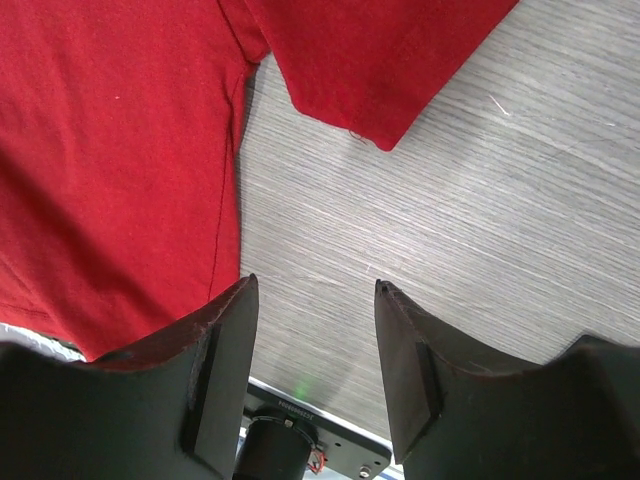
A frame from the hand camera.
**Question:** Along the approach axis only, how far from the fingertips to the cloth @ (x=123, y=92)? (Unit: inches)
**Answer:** Roughly 4.6 inches ahead of the tips.

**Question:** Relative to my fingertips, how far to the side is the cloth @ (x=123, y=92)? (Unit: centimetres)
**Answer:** Around 10.7 centimetres left.

